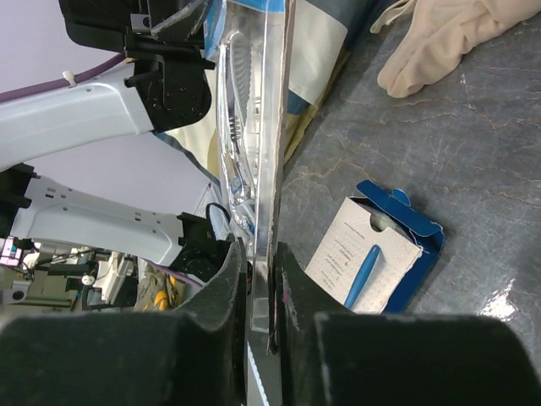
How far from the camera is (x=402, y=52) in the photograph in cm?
37.8

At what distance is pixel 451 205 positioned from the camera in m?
0.313

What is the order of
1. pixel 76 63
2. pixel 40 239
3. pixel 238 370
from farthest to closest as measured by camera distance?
pixel 76 63 > pixel 40 239 > pixel 238 370

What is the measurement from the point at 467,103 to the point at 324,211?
21.0 centimetres

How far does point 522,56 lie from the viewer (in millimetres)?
292

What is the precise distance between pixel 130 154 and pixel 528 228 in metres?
0.698

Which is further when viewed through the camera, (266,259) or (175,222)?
(175,222)

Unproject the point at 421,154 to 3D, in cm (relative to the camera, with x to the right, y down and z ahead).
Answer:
(16.3, -5.3, 35.3)

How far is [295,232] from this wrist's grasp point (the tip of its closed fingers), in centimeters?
35.5

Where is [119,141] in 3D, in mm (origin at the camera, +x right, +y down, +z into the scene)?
(-316, -131, 697)

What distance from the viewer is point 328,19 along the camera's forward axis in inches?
16.57

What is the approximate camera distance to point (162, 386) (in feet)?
0.119

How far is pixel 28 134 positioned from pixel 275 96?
0.303 meters

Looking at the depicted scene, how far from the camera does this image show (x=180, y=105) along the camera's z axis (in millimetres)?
314

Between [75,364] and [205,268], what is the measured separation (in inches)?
18.50

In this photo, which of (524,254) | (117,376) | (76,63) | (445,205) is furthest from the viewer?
(76,63)

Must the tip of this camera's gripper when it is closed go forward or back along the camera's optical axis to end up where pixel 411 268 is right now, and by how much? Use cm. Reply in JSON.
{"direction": "forward", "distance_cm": 15.1}

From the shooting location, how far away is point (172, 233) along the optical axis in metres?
0.467

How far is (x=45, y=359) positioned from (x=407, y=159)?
0.384 metres

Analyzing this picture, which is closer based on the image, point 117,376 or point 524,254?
point 117,376

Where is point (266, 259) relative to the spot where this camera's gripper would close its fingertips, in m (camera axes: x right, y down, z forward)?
(0.001, 0.000, -0.024)

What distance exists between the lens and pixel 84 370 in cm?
3.0

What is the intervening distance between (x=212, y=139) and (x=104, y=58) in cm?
27.6

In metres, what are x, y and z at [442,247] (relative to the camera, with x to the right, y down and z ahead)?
(0.163, 0.041, 0.309)

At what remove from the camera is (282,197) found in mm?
550

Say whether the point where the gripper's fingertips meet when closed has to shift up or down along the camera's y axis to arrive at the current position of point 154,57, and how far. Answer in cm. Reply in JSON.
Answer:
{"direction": "up", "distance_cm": 14.9}

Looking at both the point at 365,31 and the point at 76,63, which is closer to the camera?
the point at 365,31
